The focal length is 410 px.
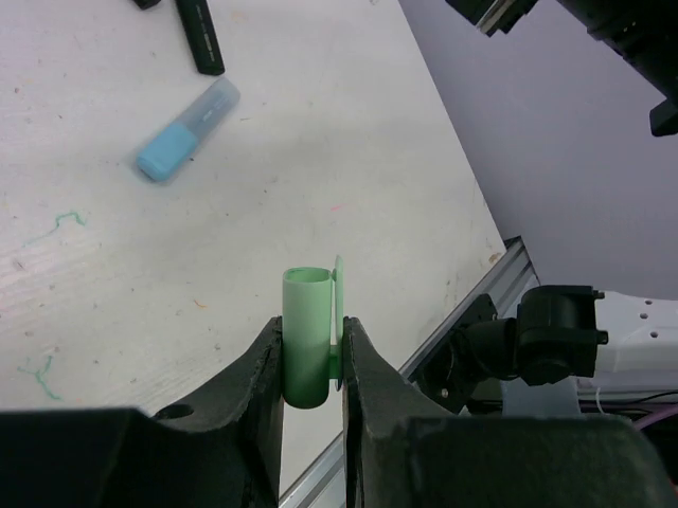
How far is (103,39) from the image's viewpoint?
0.933ft

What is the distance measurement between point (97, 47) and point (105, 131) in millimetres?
64

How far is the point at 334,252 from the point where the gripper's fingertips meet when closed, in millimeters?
243

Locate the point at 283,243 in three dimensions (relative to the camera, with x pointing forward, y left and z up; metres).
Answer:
(0.350, 0.053, 0.011)

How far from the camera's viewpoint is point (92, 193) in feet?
0.835

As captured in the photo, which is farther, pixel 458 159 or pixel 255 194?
pixel 458 159

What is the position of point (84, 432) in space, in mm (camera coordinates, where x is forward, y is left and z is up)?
(32, 21, -14)

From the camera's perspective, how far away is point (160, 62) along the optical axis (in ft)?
1.023

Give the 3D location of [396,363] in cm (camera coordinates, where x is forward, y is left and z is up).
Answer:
(41.1, -5.1, -10.6)

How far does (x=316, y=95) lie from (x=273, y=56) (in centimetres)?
5.6

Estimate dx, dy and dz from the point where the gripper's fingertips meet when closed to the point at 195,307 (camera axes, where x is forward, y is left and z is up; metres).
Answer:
(0.134, 0.095, -0.010)

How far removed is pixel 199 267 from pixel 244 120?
0.142 metres

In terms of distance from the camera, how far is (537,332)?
0.380 metres

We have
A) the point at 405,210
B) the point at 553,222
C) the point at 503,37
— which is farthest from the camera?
the point at 553,222

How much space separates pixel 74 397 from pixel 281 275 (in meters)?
0.163

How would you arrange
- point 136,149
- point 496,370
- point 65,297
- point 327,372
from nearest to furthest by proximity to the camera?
1. point 327,372
2. point 65,297
3. point 136,149
4. point 496,370

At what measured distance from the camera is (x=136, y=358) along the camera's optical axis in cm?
24.8

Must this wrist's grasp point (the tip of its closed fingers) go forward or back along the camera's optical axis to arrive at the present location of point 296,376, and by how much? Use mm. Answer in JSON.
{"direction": "back", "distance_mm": 27}

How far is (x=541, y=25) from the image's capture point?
0.570m

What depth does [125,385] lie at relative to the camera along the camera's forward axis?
0.240 m

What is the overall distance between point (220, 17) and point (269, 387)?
0.380 meters

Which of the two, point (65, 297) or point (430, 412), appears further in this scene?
point (65, 297)

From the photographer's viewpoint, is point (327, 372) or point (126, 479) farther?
point (327, 372)

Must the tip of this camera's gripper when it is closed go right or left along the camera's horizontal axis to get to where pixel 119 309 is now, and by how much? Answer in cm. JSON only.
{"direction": "left", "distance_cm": 12.9}

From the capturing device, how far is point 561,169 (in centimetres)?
62.1

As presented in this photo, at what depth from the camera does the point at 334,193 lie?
411 mm

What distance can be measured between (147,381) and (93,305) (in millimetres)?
55
